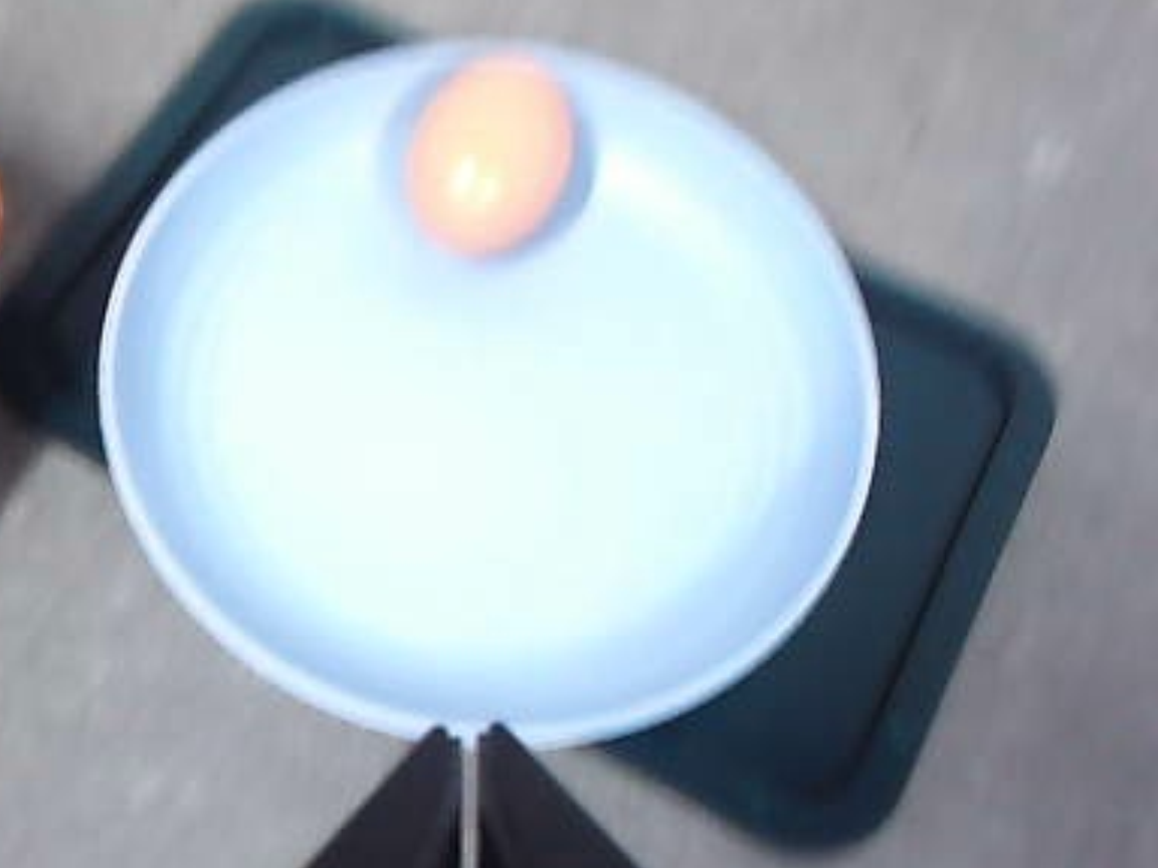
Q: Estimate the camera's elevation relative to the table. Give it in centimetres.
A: ~34.3 centimetres.
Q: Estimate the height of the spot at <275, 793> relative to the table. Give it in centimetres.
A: ~0.0 centimetres.
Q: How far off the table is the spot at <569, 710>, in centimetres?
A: ~2.6 centimetres.
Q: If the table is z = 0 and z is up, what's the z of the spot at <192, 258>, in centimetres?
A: ~2.2 centimetres.
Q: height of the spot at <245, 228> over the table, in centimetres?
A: ~1.7 centimetres.
